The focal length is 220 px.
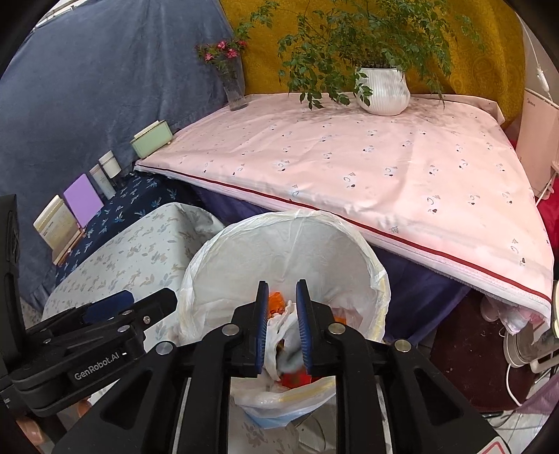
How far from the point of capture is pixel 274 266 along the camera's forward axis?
1.243 feet

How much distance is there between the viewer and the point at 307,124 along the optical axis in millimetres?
510

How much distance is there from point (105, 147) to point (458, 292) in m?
1.425

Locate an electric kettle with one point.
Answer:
(520, 346)

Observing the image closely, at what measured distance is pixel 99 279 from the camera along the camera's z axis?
0.350 metres

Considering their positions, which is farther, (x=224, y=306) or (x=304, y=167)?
(x=304, y=167)

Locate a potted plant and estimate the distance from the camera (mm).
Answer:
[383,91], 405 mm

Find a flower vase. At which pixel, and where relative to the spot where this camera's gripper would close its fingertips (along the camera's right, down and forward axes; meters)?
[236,87], offset (-0.227, -0.772, 0.756)

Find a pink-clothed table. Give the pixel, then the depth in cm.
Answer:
[384, 168], 30.0 cm

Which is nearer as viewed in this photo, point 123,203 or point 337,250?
point 337,250

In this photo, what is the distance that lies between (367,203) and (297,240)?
0.124 meters

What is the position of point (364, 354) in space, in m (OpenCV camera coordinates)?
(0.028, 0.041, 0.061)

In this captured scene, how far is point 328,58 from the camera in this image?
0.395m

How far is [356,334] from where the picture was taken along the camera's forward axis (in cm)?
7.2

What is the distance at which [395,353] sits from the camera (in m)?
0.060

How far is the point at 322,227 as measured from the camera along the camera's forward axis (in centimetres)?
29.3

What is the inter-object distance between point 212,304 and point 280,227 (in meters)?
0.150

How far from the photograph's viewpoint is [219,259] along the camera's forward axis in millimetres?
312

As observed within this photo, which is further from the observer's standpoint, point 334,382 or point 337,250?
point 337,250

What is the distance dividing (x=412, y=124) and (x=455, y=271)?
1.301 feet

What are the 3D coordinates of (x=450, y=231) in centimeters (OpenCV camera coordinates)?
(19.1, -0.4, 18.9)
